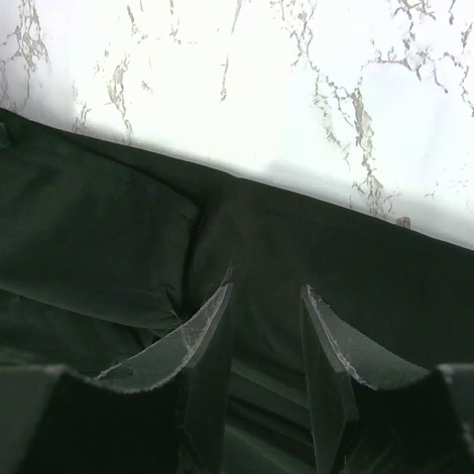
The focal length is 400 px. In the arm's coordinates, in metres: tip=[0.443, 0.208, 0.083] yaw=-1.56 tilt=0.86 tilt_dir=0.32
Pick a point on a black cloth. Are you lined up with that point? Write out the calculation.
Black cloth: pixel (102, 241)
Going straight down, the gripper lands at: (306, 276)
Offset right in the image ~ -0.129 m
Offset up in the image ~ 0.016 m
Image right, in the arm's axes = (cos(yaw), sin(yaw)) = (cos(-1.56), sin(-1.56)) = (0.011, -1.000)
Image up, in the arm's axes = (-sin(yaw), cos(yaw)) = (1.000, 0.011)
Move = offset right * image right + offset up * image up = -0.129 * (0.011, -1.000) + 0.016 * (1.000, 0.011) = (0.015, 0.129) m
Goal = tip + move = (0.443, 0.208) + (0.015, 0.129) = (0.458, 0.337) m
Distance to move = sqrt(0.015**2 + 0.129**2) = 0.130 m
Lined up (within 0.02 m)? 0.130 >= 0.02, so no
